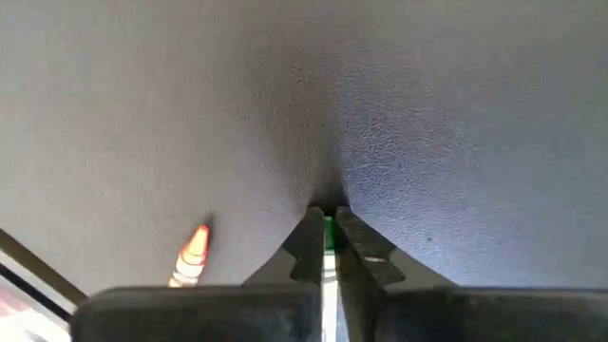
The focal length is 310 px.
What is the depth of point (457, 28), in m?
0.078
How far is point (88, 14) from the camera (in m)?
0.081
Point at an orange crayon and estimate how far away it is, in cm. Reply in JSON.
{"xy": [192, 251], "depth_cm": 11.4}
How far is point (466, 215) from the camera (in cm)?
10.2
